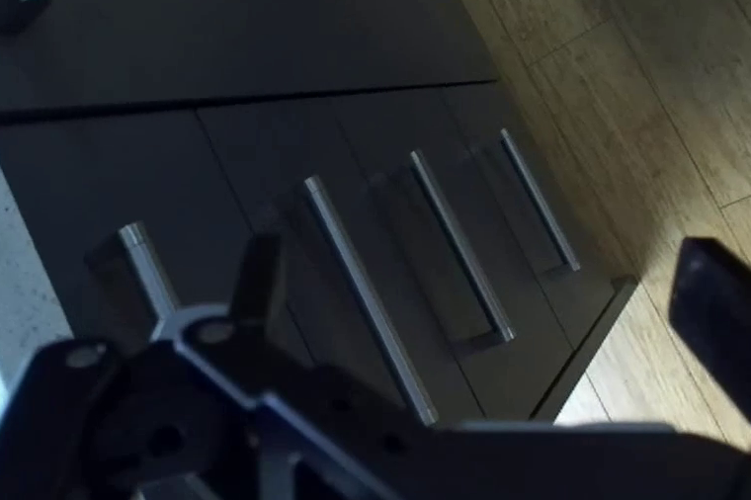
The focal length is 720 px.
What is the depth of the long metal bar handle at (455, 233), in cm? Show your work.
Real size ~ 17.6 cm
Edges: (413, 150), (509, 340)
Apparent size = sqrt((509 - 413)**2 + (340 - 150)**2) = 213 px
Distance = focal length * real size / apparent size = 720 * 17.6 / 213 = 59.5 cm
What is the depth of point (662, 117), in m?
1.01
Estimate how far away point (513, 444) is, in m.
0.09
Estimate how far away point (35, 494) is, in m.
0.08
